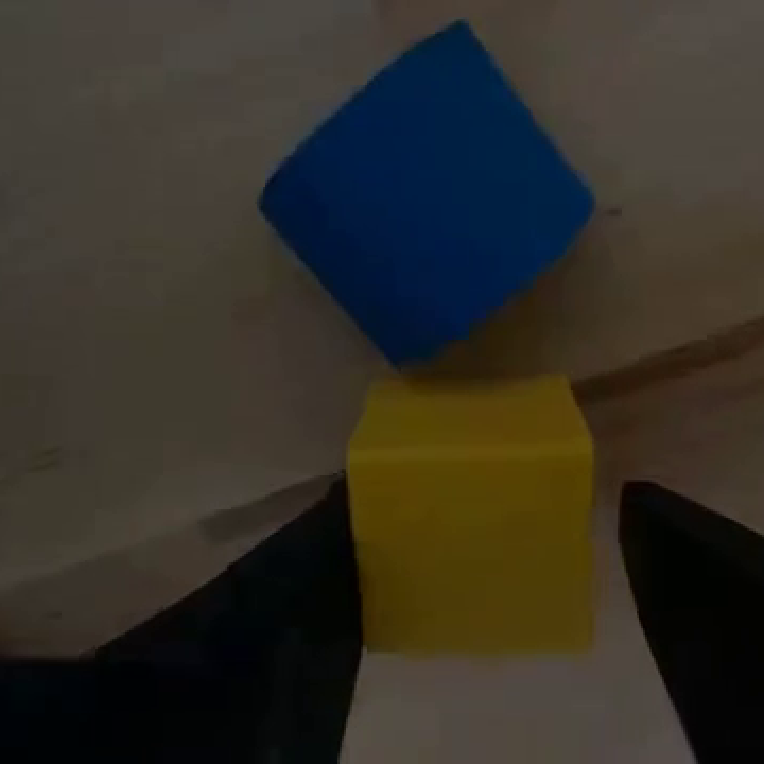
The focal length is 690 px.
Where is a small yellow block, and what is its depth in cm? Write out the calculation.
Location: (467, 510)
Edges: (352, 520), (594, 513)
Apparent span = √((594 − 352)² + (520 − 513)²) = 242 px
Real span ≈ 2.8 cm
Distance = focal length × real span ÷ apparent span = 690 × 2.8 ÷ 242 = 8.0 cm
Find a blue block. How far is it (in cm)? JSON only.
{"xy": [425, 189], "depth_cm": 8.0}
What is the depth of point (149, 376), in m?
0.111
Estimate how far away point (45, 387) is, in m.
0.112
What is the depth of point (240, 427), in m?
0.113
